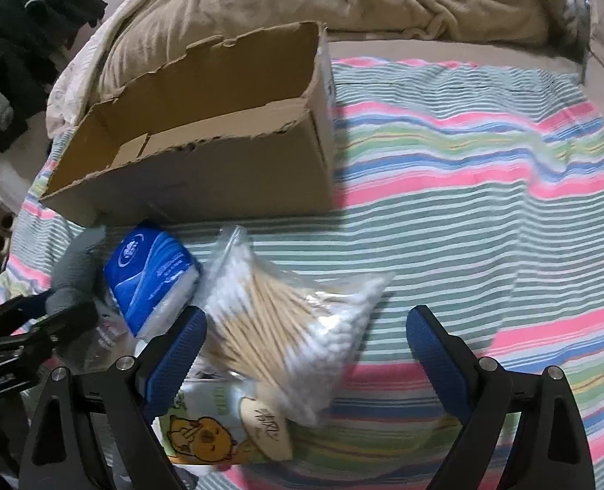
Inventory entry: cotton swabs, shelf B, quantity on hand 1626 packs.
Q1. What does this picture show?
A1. A black gripper with blue pads reaches over a striped cloth holding a clear bag of cotton swabs, a blue packet, a cartoon packet and an open cardboard box.

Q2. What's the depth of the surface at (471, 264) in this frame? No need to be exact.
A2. 0.11 m

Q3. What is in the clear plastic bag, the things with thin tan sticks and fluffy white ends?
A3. They are cotton swabs.

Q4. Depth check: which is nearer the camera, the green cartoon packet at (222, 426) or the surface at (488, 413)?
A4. the surface at (488, 413)

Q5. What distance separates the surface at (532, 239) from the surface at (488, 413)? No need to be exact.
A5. 0.12 m

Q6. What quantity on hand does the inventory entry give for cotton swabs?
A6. The entry gives 1626 packs on hand.

